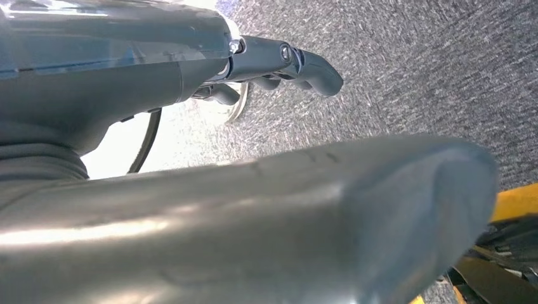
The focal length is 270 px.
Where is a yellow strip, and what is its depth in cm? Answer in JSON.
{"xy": [516, 201], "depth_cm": 47.4}
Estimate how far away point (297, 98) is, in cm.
83.7
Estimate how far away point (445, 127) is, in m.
0.551
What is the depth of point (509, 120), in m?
0.479
